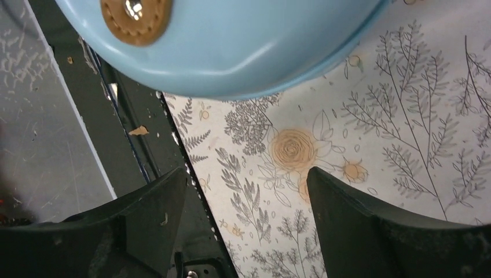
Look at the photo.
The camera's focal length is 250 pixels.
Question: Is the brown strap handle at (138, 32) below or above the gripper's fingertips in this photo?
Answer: above

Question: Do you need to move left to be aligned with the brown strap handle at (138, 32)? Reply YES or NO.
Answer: YES

